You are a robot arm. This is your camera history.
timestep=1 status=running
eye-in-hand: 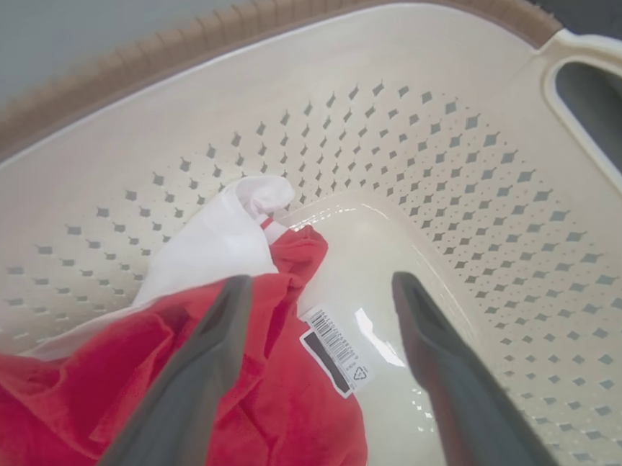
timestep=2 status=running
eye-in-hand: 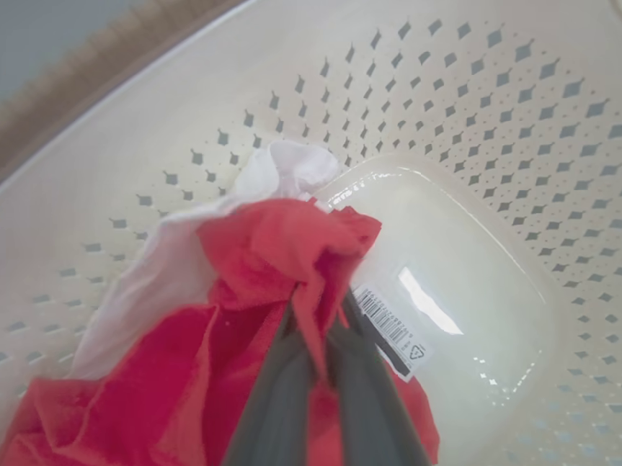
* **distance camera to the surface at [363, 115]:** 21.8 cm.
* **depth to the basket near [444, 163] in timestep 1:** 21.3 cm.
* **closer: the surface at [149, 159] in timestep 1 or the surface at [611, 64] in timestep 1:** The surface at [611, 64] in timestep 1.
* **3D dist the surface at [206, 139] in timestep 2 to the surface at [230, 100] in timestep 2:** 2.1 cm.
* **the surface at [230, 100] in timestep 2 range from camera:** 16.6 cm.
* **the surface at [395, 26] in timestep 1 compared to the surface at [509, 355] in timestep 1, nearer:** The surface at [395, 26] in timestep 1.
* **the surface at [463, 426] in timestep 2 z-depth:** 20.3 cm.
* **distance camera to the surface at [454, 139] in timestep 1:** 19.9 cm.
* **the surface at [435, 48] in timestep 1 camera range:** 17.4 cm.
